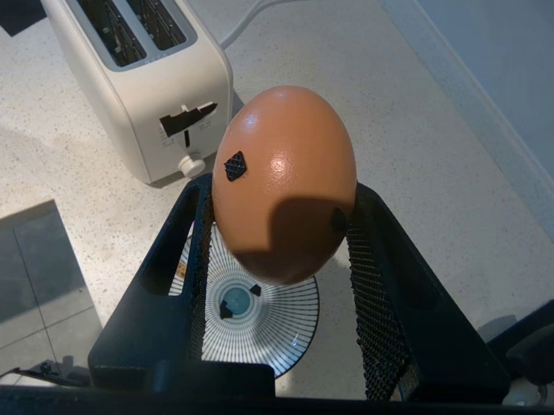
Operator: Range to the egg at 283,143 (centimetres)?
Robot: Around 9.4 cm.
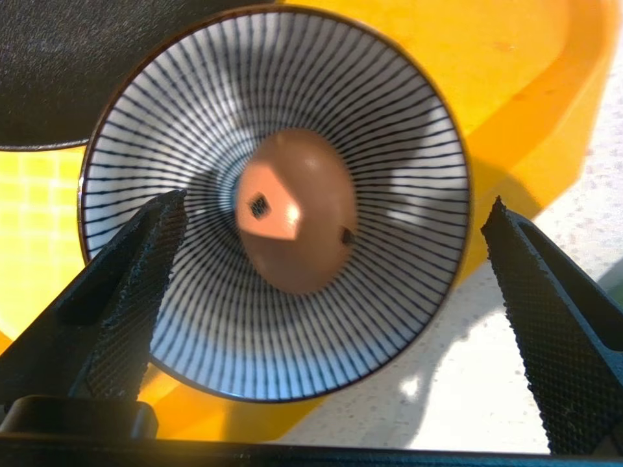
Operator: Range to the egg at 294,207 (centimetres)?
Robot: Around 14.0 cm.
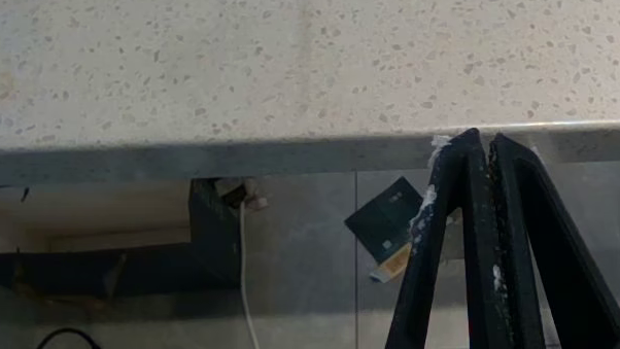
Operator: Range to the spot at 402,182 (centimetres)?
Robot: Around 116.0 cm.
